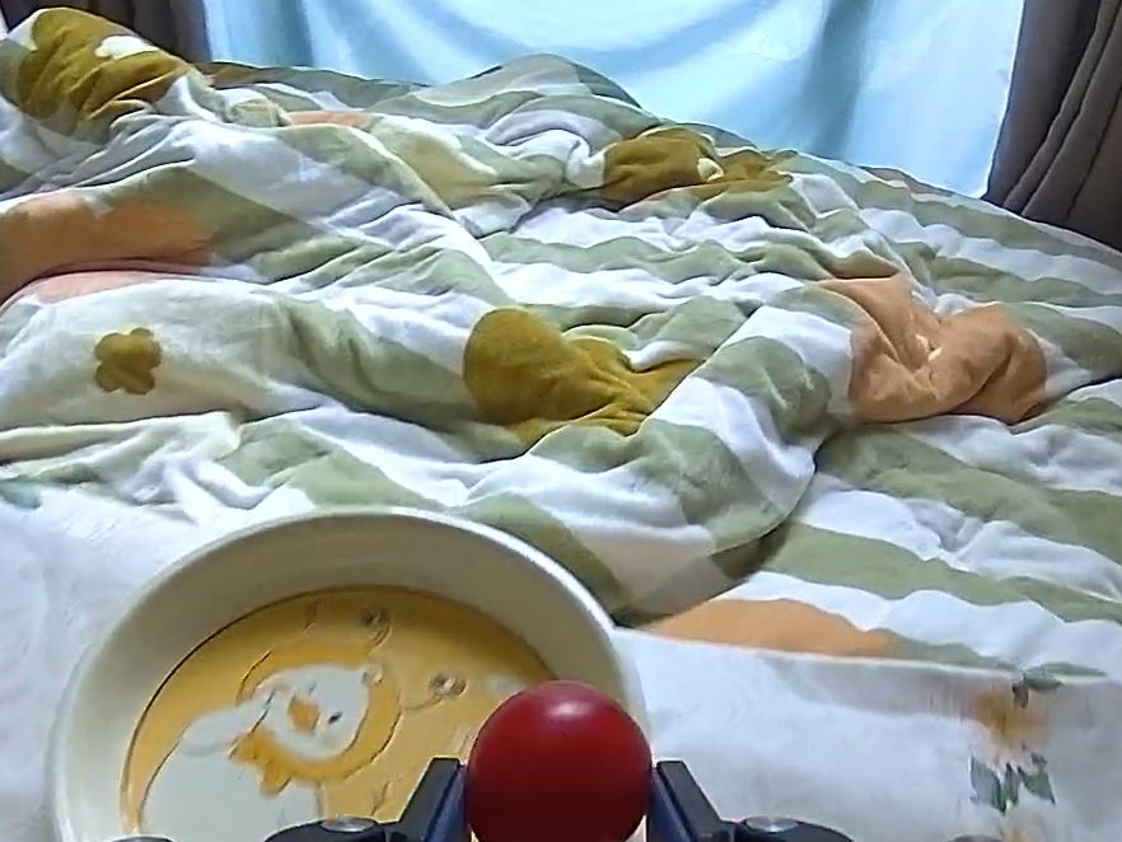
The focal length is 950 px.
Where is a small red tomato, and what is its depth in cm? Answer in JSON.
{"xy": [556, 766], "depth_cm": 12.8}
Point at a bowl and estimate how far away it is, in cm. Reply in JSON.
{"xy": [288, 679], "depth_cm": 33.4}
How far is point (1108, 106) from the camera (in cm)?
97.6
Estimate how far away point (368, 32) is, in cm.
137.1
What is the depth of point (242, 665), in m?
0.337
